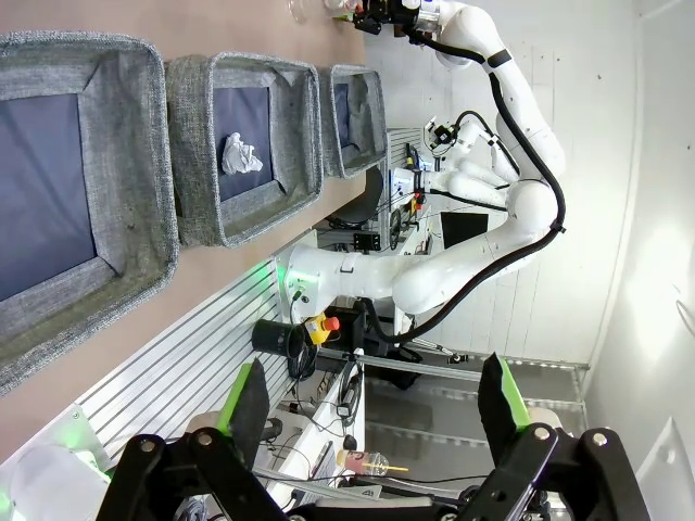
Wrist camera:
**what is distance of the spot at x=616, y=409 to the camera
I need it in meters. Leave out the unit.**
2.80

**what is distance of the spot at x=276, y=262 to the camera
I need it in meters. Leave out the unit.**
0.97

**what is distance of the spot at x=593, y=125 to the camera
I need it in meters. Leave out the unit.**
2.81

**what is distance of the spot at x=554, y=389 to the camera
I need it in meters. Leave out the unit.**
3.61

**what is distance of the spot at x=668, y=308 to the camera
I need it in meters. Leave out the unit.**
2.17

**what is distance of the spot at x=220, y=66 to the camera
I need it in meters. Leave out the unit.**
0.43

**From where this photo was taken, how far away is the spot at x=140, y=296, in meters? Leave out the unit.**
0.30

